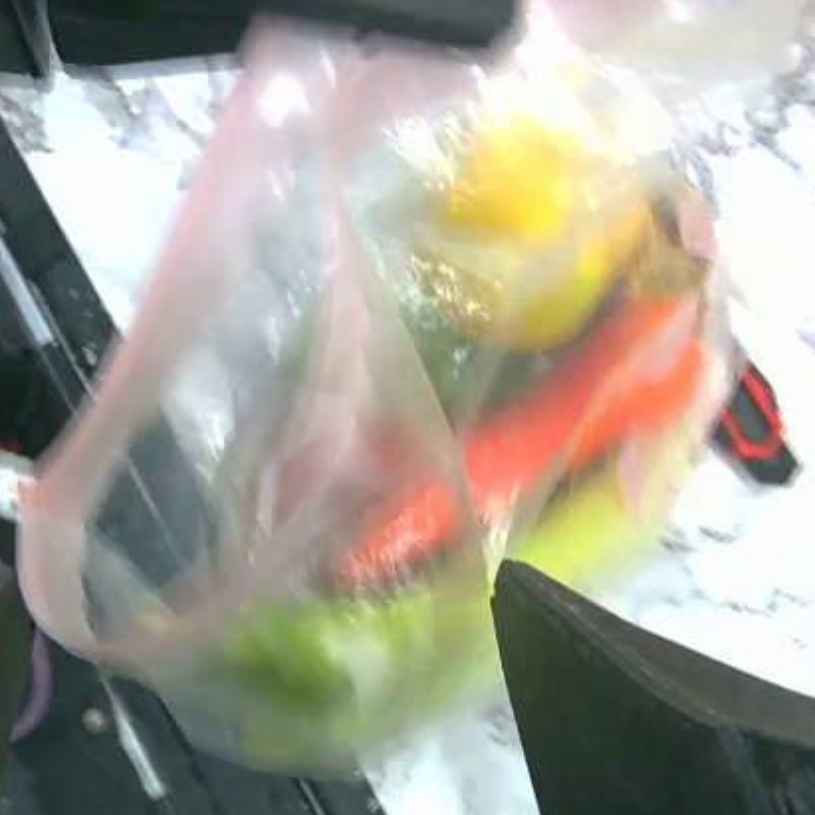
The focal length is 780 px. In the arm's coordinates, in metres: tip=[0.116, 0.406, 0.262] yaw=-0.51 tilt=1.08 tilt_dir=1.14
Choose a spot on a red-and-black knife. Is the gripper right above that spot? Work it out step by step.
Red-and-black knife: at (754, 421)
Where the gripper would land: (354, 617)
Offset right in the image ≈ 0.191 m
Offset up in the image ≈ 0.085 m
Image right, in the arm's axes = (cos(yaw), sin(yaw)) = (cos(-0.51), sin(-0.51)) = (0.873, -0.488)
Image up, in the arm's axes = (-sin(yaw), cos(yaw)) = (0.488, 0.873)
Move = offset right · image right + offset up · image up = 0.191 · (0.873, -0.488) + 0.085 · (0.488, 0.873) = (0.208, -0.019) m
Goal = tip + move = (0.116, 0.406) + (0.208, -0.019) = (0.324, 0.387) m
Distance to move = √(0.208² + (-0.019)²) = 0.209 m
Lined up (within 0.02 m)? 0.209 ≥ 0.02, so no
